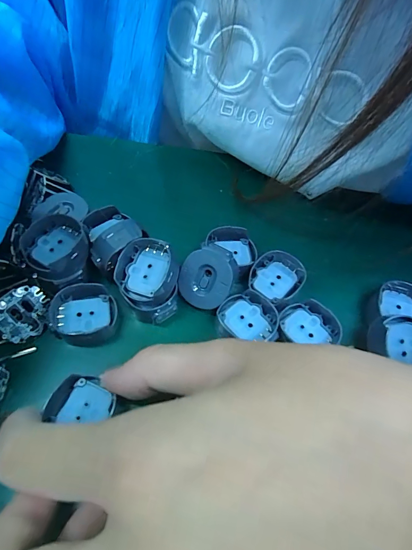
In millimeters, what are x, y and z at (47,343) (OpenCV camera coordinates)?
(-72, 31, 153)

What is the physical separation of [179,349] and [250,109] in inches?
5.43

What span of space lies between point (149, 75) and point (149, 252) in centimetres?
10.6

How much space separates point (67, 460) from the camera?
79mm

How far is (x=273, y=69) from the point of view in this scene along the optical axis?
16.7 centimetres

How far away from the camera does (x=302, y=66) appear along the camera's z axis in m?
0.158

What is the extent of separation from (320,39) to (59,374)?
0.617 ft

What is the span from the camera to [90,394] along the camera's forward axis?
0.440 feet

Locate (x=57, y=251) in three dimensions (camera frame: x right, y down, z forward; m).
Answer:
(-0.068, -0.011, 0.153)

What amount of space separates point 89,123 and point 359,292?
0.703 ft

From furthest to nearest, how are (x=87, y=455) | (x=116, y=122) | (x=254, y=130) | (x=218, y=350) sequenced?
(x=116, y=122) > (x=254, y=130) > (x=218, y=350) > (x=87, y=455)

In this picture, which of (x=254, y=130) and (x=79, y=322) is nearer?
(x=79, y=322)

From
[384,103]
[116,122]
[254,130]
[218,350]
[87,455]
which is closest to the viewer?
[87,455]

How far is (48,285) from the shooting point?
0.498 feet

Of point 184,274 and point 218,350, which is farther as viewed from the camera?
point 184,274

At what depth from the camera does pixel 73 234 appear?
0.157 m

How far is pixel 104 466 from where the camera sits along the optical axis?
2.85 inches

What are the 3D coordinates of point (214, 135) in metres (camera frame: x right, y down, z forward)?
(0.005, -0.083, 0.201)

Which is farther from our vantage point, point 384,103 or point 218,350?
point 384,103

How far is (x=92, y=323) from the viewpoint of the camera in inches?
5.92

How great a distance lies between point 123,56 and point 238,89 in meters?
0.070

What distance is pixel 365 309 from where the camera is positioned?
169 millimetres

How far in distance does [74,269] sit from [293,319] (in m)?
0.104
